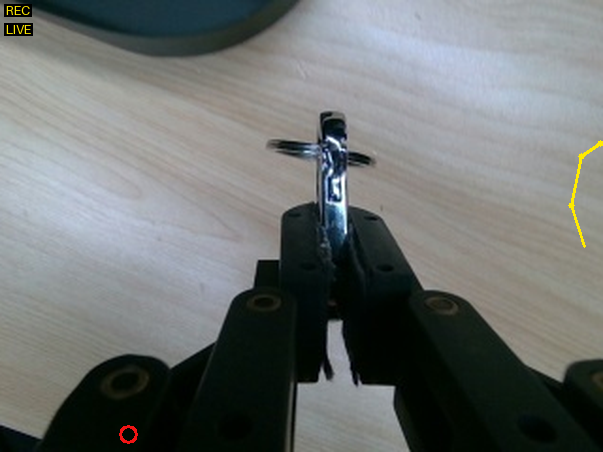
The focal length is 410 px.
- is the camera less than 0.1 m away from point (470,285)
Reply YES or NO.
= NO
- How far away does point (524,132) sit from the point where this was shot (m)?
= 0.193
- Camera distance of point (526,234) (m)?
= 0.201
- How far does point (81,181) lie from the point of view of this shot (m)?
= 0.188
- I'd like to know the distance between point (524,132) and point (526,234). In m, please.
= 0.049
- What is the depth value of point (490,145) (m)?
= 0.193
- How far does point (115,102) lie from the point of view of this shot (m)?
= 0.183
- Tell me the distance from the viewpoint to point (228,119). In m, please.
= 0.186
